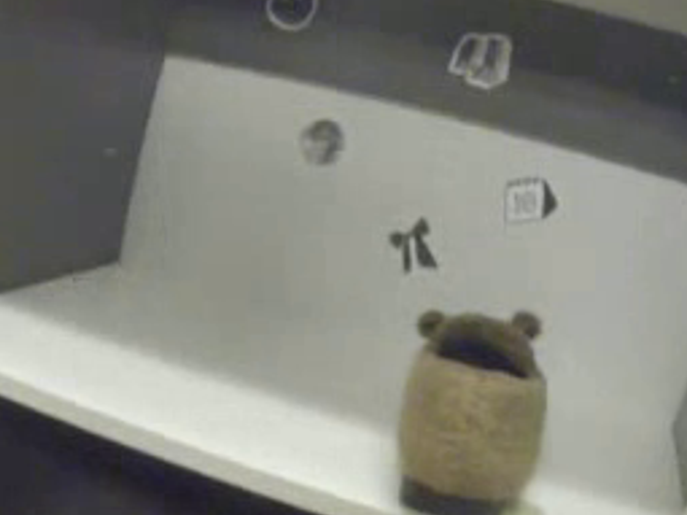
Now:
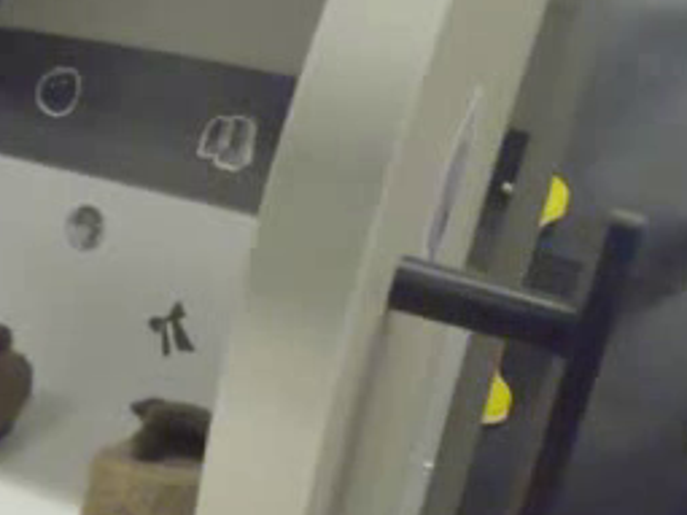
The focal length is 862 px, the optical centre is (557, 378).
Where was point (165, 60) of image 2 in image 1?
out of view
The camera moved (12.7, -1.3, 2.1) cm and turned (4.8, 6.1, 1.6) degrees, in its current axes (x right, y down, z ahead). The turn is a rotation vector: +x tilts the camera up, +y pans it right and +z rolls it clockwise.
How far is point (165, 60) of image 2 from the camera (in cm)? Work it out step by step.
Match in image 1: out of view, so can't triangulate
Depth ~ 59.9 cm
